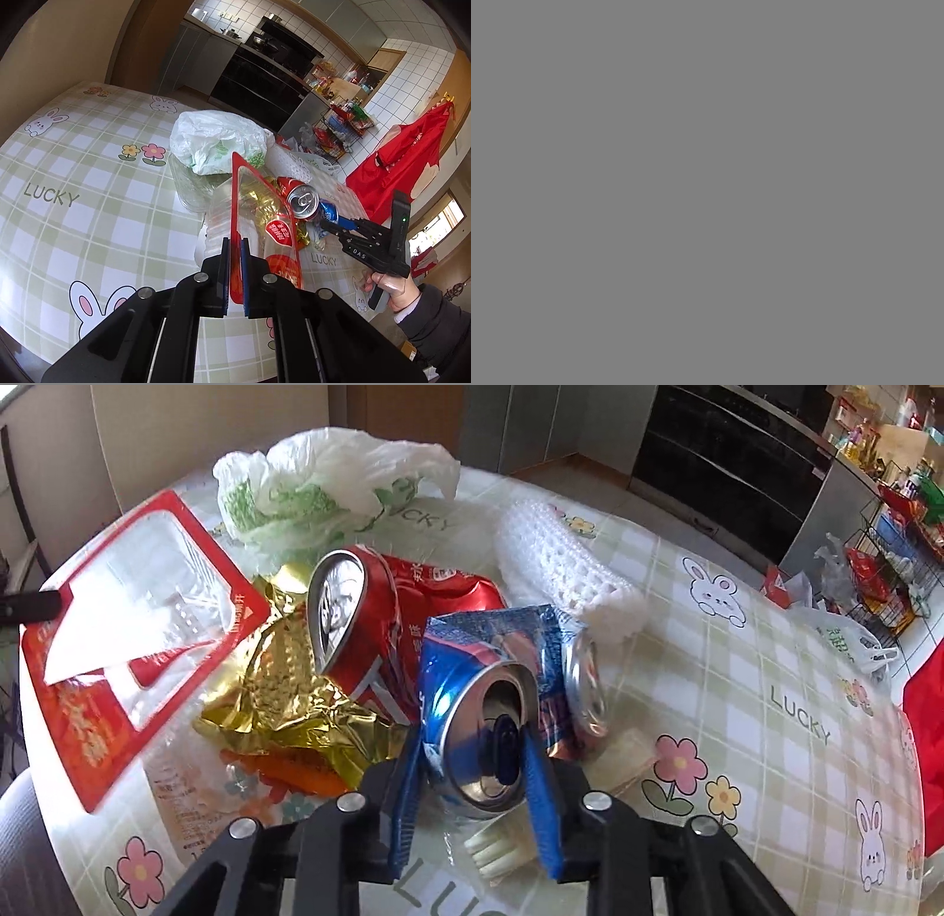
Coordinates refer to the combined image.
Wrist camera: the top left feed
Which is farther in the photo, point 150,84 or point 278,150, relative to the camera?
point 150,84

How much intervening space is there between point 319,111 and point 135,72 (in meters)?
1.884

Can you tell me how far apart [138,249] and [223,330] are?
4.98 inches

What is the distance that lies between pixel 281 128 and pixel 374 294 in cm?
204.2

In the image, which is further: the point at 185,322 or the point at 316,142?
the point at 316,142

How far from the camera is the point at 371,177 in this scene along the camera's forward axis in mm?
905

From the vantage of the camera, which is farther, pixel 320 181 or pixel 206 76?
pixel 206 76

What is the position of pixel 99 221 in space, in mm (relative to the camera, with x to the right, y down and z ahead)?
(-151, 29, 161)

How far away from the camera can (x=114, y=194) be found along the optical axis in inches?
7.50

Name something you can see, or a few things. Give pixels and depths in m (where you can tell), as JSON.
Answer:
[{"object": "red-and-clear plastic package", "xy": [265, 224]}, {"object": "red bag", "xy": [406, 156]}, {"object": "blue can", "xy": [331, 213], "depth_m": 0.278}]

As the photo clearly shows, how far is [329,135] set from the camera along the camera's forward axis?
1497 millimetres

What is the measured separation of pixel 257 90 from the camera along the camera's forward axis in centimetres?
172.5

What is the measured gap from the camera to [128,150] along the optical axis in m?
0.244

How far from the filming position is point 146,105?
1.147 ft

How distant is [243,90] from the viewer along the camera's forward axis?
1747 mm

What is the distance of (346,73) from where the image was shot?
1654 mm

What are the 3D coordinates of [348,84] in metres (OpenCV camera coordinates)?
(1.320, -1.283, 1.480)

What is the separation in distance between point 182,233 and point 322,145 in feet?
5.395
